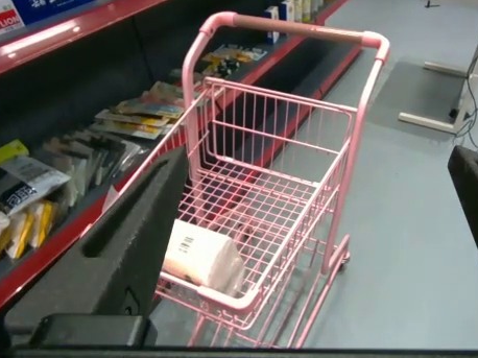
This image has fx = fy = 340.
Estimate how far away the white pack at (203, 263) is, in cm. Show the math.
Real size ≈ 7.6 cm
Edges: (197, 284), (214, 232)
Size in the image = √((214 - 197)² + (284 - 232)²) = 55 px
Depth = focal length · real size / size in the image = 340 · 7.6 / 55 = 47.0 cm
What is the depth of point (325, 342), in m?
1.07
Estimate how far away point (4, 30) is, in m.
0.64
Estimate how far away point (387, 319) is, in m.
1.12
